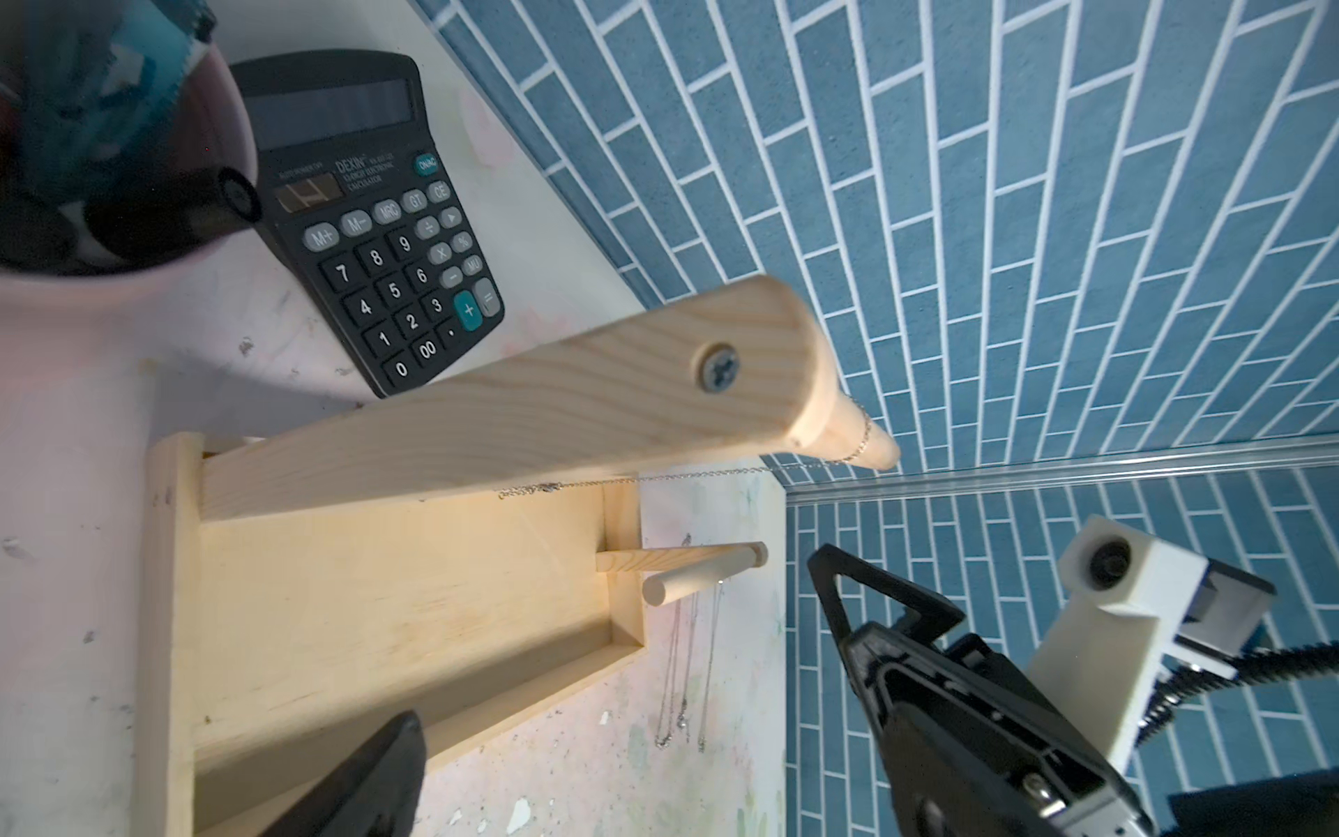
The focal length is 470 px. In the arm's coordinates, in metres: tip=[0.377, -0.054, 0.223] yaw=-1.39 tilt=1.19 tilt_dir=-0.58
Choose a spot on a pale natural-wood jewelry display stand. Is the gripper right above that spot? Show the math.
Pale natural-wood jewelry display stand: pixel (363, 623)
Spot straight below the gripper: (227, 652)
Error right in the image: about 0.054 m
Error up in the image: about 0.008 m
Image right, in the arm's axes = (cos(yaw), sin(yaw)) = (cos(-1.39), sin(-1.39)) = (0.180, -0.984)
Image up, in the arm's axes = (-sin(yaw), cos(yaw)) = (0.984, 0.180)
Move = error right * image right + error up * image up = 0.054 * (0.180, -0.984) + 0.008 * (0.984, 0.180) = (0.018, -0.052) m
New position = tip + move = (0.377, -0.054) + (0.018, -0.052) = (0.395, -0.106) m
Length of the move = sqrt(0.018^2 + (-0.052)^2) = 0.055 m
Lined up (within 0.02 m)? 0.055 >= 0.02, so no
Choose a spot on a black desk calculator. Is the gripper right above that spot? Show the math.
Black desk calculator: pixel (378, 238)
Spot straight below the gripper: (227, 652)
Error right in the image: about 0.019 m
Error up in the image: about 0.193 m
Image right, in the arm's axes = (cos(yaw), sin(yaw)) = (cos(-1.39), sin(-1.39)) = (0.180, -0.984)
Image up, in the arm's axes = (-sin(yaw), cos(yaw)) = (0.984, 0.180)
Move = error right * image right + error up * image up = 0.019 * (0.180, -0.984) + 0.193 * (0.984, 0.180) = (0.193, 0.016) m
New position = tip + move = (0.377, -0.054) + (0.193, 0.016) = (0.570, -0.038) m
Length of the move = sqrt(0.193^2 + 0.016^2) = 0.194 m
Lined up (within 0.02 m)? 0.194 >= 0.02, so no
